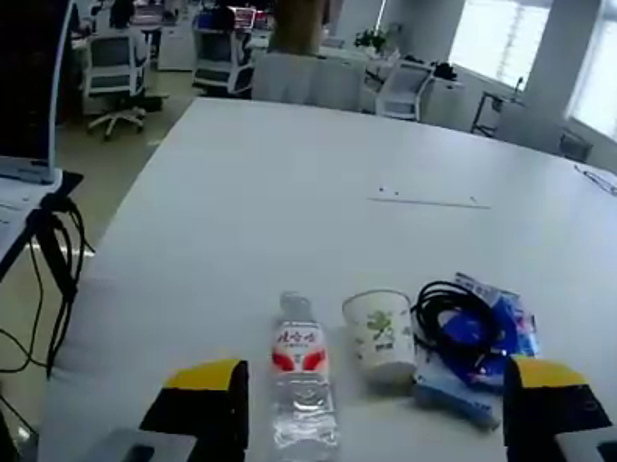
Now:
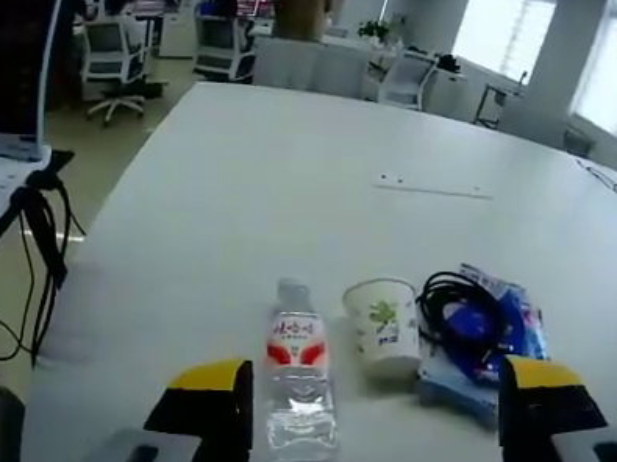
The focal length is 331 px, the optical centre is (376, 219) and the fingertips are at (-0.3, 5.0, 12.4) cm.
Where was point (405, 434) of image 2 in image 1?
[403, 435]
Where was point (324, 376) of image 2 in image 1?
[325, 381]
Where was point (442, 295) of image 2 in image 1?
[437, 304]
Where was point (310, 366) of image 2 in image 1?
[311, 371]
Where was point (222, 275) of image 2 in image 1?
[227, 288]
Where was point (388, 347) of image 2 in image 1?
[384, 353]
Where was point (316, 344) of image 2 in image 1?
[317, 351]
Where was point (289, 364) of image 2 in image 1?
[293, 370]
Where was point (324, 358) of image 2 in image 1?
[324, 364]
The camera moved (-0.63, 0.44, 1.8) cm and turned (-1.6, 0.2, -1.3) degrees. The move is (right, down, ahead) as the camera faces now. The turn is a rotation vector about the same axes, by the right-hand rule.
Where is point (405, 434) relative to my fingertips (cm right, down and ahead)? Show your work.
Match in image 1: (403, 435)
Lens distortion: too large to triangulate
Depth ≈ 24.0 cm
Right of the camera ≈ 2.5 cm
Down from the camera ≈ 18.6 cm
From the fingertips = (right, down, depth) - fingertips = (2.5, 18.6, 24.0) - (-0.3, 5.0, 12.4) = (2.8, 13.6, 11.6) cm
Between the fingers? no
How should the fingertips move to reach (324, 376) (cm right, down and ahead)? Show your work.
Match in image 1: (325, 381)
Lens distortion: too large to triangulate
Depth ≈ 23.0 cm
Right of the camera ≈ -4.0 cm
Down from the camera ≈ 12.1 cm
From the fingertips = (right, down, depth) - fingertips = (-4.0, 12.1, 23.0) - (-0.3, 5.0, 12.4) = (-3.7, 7.1, 10.6) cm
Between the fingers? no
